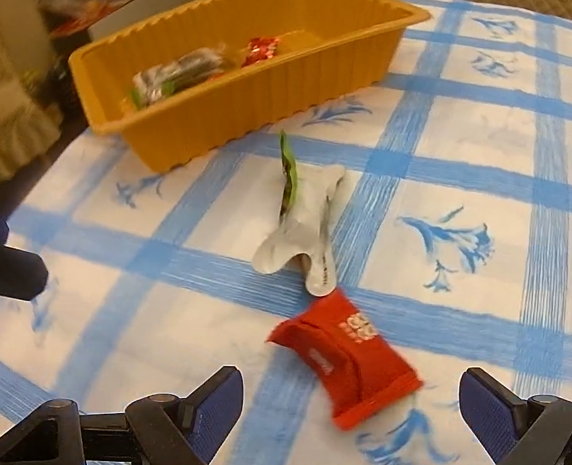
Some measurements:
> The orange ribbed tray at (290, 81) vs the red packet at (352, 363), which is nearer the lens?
The red packet.
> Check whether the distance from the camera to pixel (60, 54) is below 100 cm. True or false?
False.
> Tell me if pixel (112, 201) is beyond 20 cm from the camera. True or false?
True.
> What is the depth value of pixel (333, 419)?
About 18 cm.
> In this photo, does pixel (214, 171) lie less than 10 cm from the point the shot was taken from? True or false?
False.
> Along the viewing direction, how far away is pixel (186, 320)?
About 25 cm.
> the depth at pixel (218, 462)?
About 19 cm.
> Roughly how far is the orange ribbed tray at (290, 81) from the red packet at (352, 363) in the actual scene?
About 22 cm.
